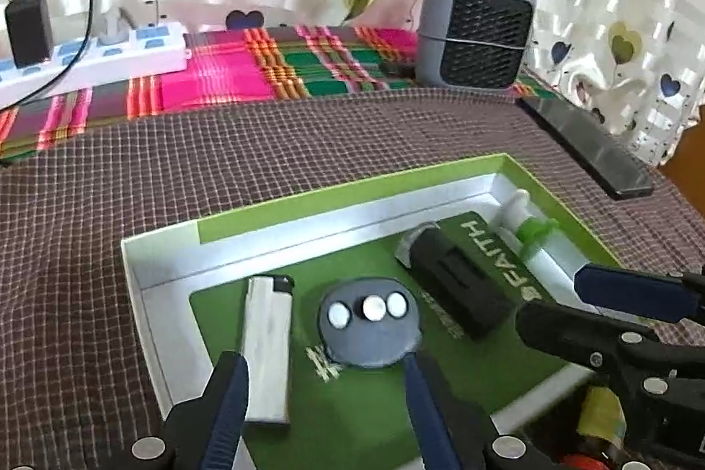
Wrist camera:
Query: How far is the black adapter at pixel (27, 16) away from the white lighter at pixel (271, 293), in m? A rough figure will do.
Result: 0.35 m
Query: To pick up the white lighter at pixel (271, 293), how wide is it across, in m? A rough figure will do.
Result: 0.02 m
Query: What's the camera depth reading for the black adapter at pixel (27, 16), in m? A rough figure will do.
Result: 0.29 m
